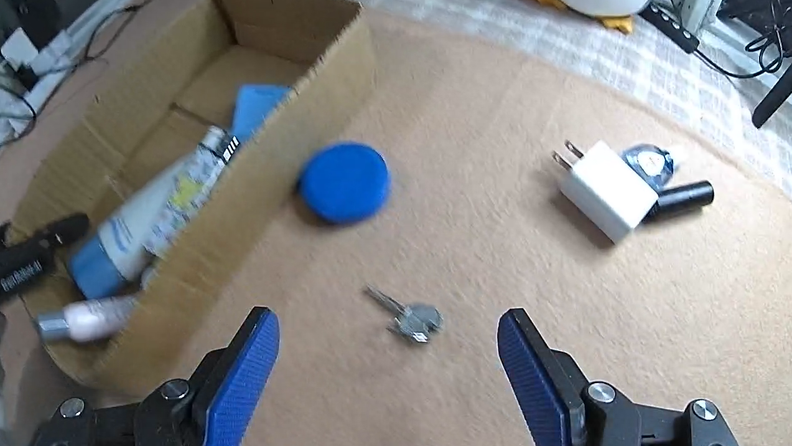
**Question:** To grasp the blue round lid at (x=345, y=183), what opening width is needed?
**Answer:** about 5.0 cm

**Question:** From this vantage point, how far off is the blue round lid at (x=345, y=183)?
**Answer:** about 21.3 cm

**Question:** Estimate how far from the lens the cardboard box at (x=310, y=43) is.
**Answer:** about 25.8 cm

